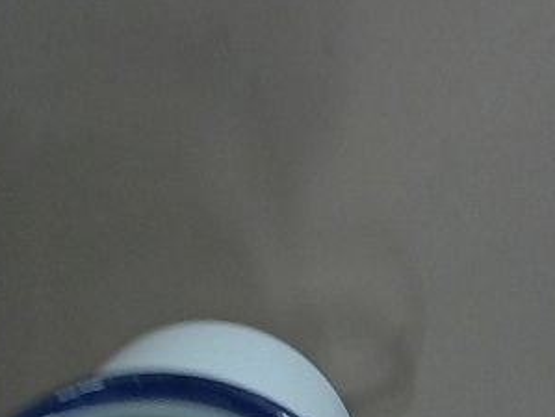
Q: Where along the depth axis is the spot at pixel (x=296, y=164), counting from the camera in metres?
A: 0.308 meters
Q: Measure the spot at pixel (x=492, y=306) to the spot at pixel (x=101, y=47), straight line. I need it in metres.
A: 0.168 meters
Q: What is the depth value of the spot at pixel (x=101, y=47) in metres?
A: 0.308 meters
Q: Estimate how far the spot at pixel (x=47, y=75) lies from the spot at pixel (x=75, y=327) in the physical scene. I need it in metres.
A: 0.090 meters
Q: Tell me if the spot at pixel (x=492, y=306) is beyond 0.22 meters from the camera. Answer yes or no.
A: yes
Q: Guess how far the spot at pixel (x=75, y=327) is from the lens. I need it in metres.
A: 0.307 meters
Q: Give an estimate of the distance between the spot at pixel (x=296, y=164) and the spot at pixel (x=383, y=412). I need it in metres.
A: 0.093 meters
